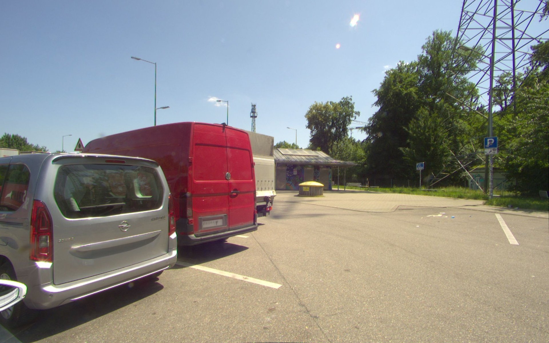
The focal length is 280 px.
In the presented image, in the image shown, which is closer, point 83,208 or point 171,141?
point 83,208

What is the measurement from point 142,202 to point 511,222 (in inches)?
457

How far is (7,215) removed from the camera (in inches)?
109

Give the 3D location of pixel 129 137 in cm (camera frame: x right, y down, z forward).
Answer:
(-319, -82, 616)

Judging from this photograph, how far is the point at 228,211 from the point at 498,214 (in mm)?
12217

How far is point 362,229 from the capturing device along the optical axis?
8439 millimetres

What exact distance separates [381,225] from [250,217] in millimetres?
5054

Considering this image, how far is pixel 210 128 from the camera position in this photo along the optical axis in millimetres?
5266

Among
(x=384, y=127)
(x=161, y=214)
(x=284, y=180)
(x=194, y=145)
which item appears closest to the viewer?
(x=161, y=214)

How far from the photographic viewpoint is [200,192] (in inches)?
196

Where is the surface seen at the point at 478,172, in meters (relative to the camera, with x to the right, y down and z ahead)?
(24.03, -0.47, 33.07)

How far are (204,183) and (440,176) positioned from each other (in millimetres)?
51828

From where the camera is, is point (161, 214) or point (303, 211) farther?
point (303, 211)

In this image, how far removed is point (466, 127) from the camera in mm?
47504

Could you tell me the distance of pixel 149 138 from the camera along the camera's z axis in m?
5.64

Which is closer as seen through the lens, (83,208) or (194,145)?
(83,208)

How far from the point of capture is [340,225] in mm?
9163

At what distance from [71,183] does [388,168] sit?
176 feet

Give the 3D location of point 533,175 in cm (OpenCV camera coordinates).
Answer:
(2287, -13, 2480)

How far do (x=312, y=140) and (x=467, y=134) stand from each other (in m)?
30.1

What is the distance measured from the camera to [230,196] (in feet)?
18.2

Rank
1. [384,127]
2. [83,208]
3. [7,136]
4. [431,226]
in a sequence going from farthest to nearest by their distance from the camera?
[7,136] → [384,127] → [431,226] → [83,208]

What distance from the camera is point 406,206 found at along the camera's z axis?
1528 centimetres
